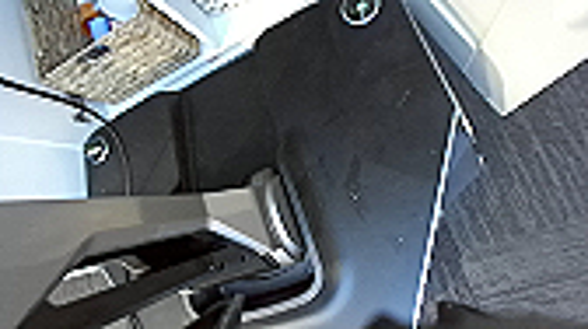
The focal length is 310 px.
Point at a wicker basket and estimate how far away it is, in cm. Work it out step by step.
Position in the image: (99, 71)
Opposite edges: (36, 50), (197, 50)
Size in pixels = 197 - 36 = 161 px
True size ~ 37.0 cm
Distance = focal length * true size / size in pixels = 310 * 37.0 / 161 = 71.2 cm
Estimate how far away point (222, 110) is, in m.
0.554
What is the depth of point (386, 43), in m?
0.419
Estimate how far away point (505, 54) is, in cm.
42.1
